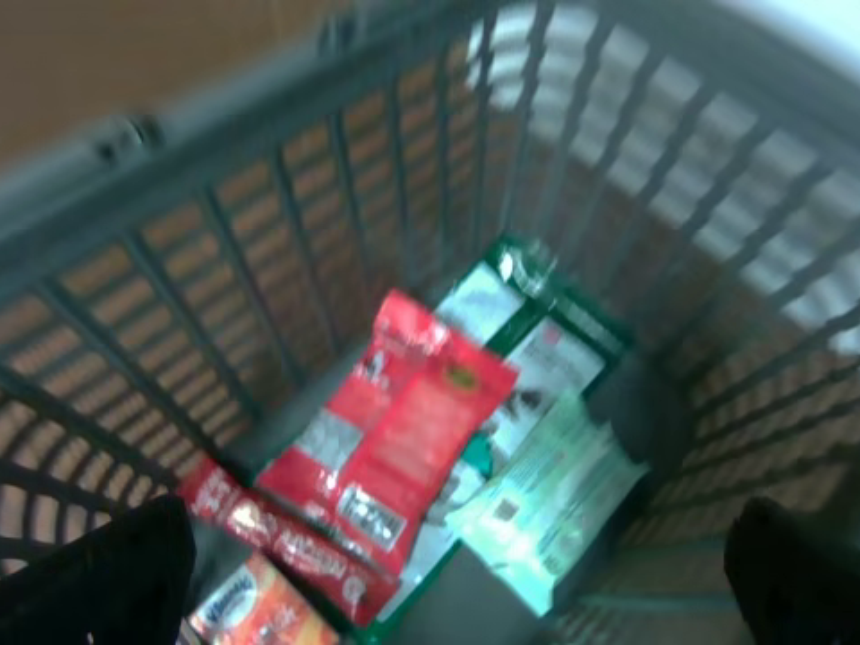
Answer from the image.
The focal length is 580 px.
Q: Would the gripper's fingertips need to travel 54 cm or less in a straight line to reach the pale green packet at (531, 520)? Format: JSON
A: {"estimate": true}
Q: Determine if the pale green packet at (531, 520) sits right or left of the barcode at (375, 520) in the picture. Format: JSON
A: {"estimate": "right"}
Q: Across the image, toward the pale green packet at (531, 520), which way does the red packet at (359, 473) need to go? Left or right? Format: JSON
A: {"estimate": "right"}
